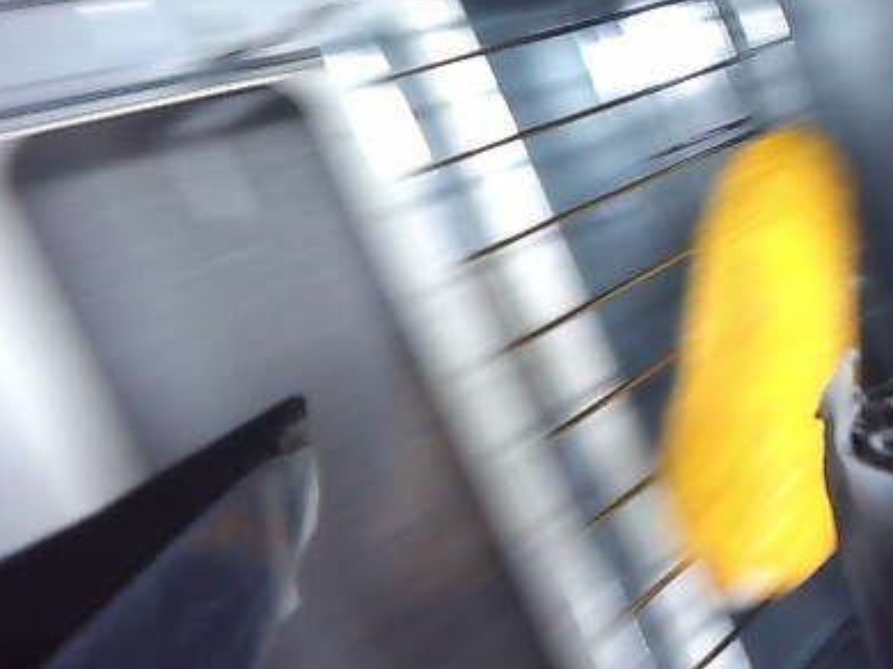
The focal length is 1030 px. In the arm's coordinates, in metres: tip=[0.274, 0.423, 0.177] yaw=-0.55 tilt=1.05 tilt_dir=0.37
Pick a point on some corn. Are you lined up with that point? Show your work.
Corn: at (763, 370)
Going straight down, the gripper lands at: (59, 518)
Error right in the picture ≈ 0.118 m
Error up in the picture ≈ 0.039 m
Picture right, in the arm's axes = (cos(yaw), sin(yaw)) = (cos(-0.55), sin(-0.55)) = (0.853, -0.523)
Picture up, in the arm's axes = (-sin(yaw), cos(yaw)) = (0.523, 0.853)
Move = error right × picture right + error up × picture up = 0.118 × (0.853, -0.523) + 0.039 × (0.523, 0.853) = (0.121, -0.028) m
Goal = tip + move = (0.274, 0.423) + (0.121, -0.028) = (0.395, 0.395) m
Distance to move = √(0.121² + (-0.028)²) = 0.124 m
Lined up (within 0.02 m)? 0.124 ≥ 0.02, so no
